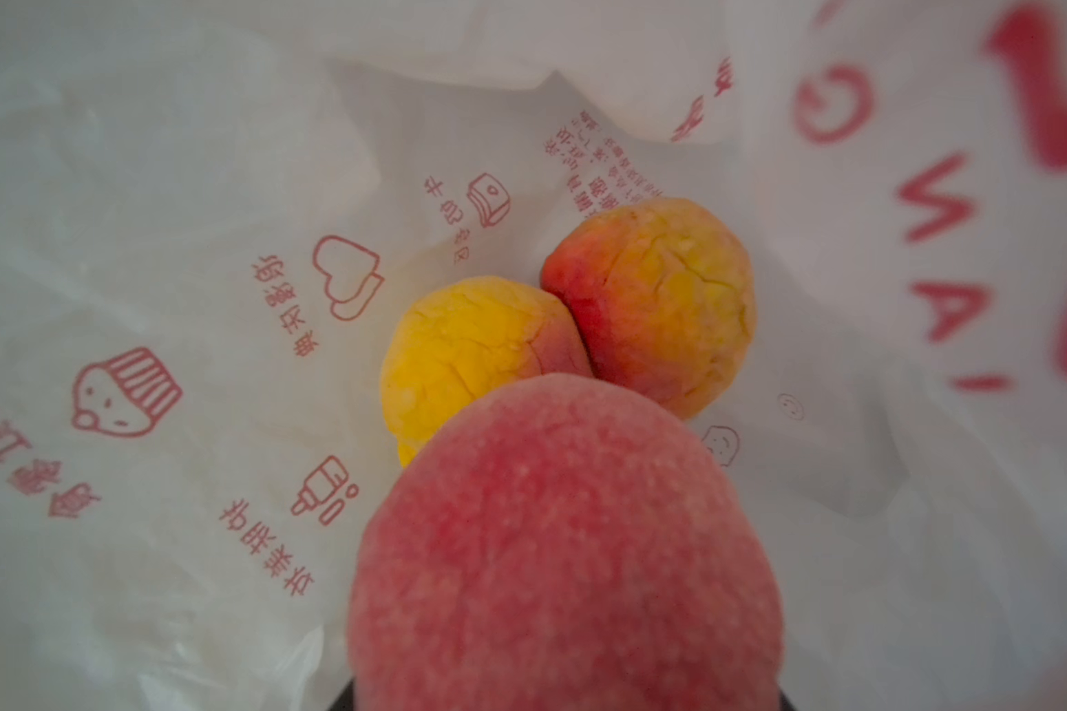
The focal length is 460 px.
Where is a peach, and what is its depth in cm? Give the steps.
Location: (650, 274)
Endpoints: (586, 219), (732, 379)
Size in the image = sqrt((732 - 586)^2 + (379 - 219)^2) = 217 px
Physical size ≈ 6.5 cm
Distance = focal length * physical size / size in the image = 460 * 6.5 / 217 = 13.8 cm
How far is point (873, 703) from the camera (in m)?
0.189
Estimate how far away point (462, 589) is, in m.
0.063
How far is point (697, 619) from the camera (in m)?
0.061
